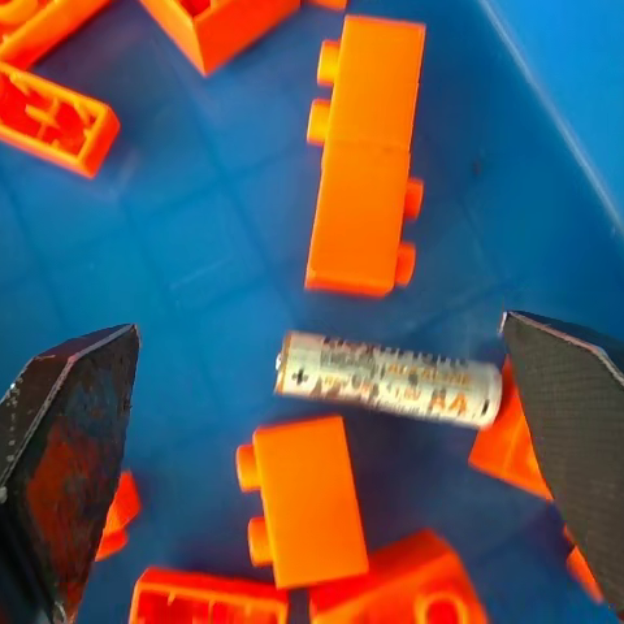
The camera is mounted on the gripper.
<question>Guess the length of the battery. In meters, please. Answer in a sentence.</question>
<answer>The object referred to as the battery is roughly 0.047 metres long.</answer>
<question>Give your best guess for how wide the battery is. In meters, please. Answer in a sentence.</question>
<answer>The width across the battery works out to 0.013 metres.</answer>
<question>Say the depth of the battery. In meters, please. Answer in a sentence.</question>
<answer>In this image, the depth of the battery is roughly 0.106 metres.</answer>
